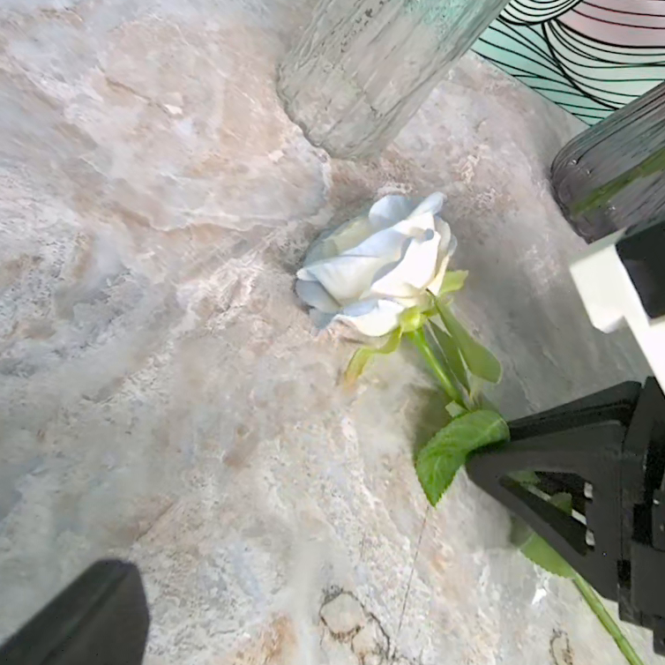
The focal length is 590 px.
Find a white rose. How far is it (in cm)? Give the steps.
Location: (377, 265)
Opposite edges: (311, 315), (446, 225)
Size in the image = sqrt((446 - 311)^2 + (315 - 225)^2) = 162 px
Actual size ≈ 7.6 cm
Depth = focal length * actual size / size in the image = 590 * 7.6 / 162 = 27.7 cm
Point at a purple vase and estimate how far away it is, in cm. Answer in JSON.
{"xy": [623, 176], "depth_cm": 47.5}
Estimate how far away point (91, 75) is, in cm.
27.0
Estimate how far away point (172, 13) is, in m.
0.322
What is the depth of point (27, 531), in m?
0.176
